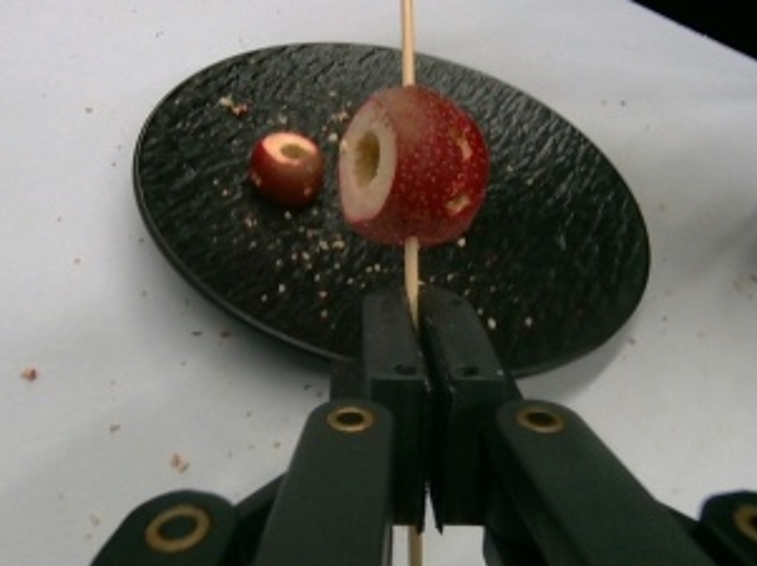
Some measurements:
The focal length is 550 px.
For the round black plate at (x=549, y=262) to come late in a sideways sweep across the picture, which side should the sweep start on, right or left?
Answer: left
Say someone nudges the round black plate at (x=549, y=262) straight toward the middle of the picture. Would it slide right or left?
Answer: left
